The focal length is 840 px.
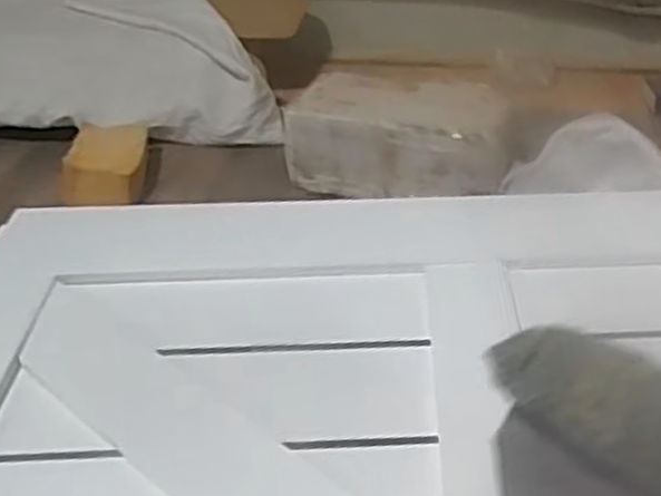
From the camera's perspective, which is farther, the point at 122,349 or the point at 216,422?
the point at 122,349

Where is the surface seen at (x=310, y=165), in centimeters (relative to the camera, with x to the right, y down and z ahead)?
(-1.9, -9.1, 91.6)

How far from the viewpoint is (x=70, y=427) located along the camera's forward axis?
0.309 m

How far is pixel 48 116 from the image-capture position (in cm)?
104.1

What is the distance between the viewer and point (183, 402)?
30.9 cm

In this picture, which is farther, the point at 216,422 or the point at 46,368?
the point at 46,368

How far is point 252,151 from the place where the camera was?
102.4 cm

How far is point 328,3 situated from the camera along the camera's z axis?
4.117ft

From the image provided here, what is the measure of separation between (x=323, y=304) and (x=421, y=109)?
536 mm

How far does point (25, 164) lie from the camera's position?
3.646 ft

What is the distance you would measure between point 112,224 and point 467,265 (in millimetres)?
183

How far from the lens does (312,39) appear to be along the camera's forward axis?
1273mm

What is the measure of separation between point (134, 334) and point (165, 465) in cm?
6.7

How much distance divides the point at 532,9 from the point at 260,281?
94.8cm

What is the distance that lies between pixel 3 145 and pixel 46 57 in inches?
4.85

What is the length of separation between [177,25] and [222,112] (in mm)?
145

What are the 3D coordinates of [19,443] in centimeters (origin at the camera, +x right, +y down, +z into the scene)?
(-10.3, 6.5, 30.5)

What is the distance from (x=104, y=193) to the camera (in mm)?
908

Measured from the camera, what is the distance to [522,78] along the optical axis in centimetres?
109.2

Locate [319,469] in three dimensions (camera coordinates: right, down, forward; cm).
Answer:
(-0.2, 7.1, 27.9)
